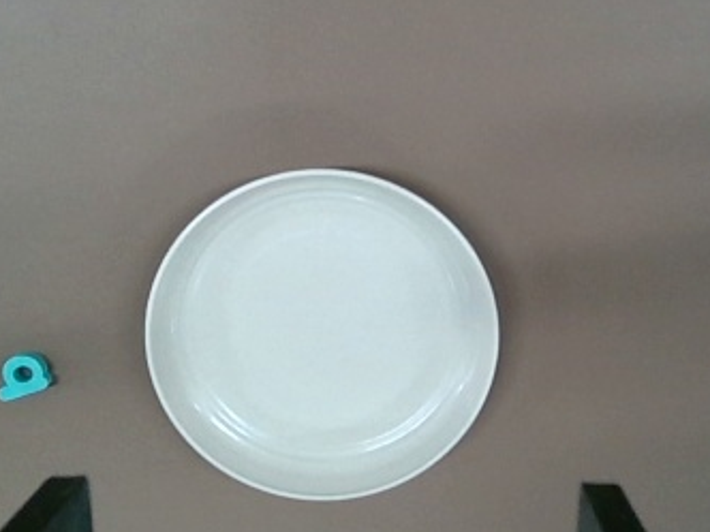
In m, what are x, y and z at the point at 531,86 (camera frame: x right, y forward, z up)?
(0.099, 0.452, 0.100)

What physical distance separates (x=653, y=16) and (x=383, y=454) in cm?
29.8

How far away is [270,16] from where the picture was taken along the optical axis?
44.6cm

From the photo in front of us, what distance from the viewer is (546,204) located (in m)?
0.47

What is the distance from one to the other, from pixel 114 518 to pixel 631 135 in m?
0.39

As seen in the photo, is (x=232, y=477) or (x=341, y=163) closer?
(x=341, y=163)

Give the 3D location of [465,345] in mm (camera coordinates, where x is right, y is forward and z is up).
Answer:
(65, 486, -46)

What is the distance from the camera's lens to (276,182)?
45.4 centimetres

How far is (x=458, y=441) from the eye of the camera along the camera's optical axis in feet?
1.62

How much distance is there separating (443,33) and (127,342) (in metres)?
0.26

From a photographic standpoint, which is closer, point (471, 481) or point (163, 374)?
point (163, 374)

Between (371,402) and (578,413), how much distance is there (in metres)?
0.13

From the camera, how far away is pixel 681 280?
481mm

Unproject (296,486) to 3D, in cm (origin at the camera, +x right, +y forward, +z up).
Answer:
(-3.4, 50.9, -13.1)

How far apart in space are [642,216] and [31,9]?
362mm

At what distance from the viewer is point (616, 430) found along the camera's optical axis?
0.51 m

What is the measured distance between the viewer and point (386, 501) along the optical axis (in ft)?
1.74

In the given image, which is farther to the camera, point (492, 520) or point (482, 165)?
point (492, 520)

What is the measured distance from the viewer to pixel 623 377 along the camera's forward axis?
1.639 feet

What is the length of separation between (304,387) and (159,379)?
3.33 inches

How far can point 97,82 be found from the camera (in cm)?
46.0
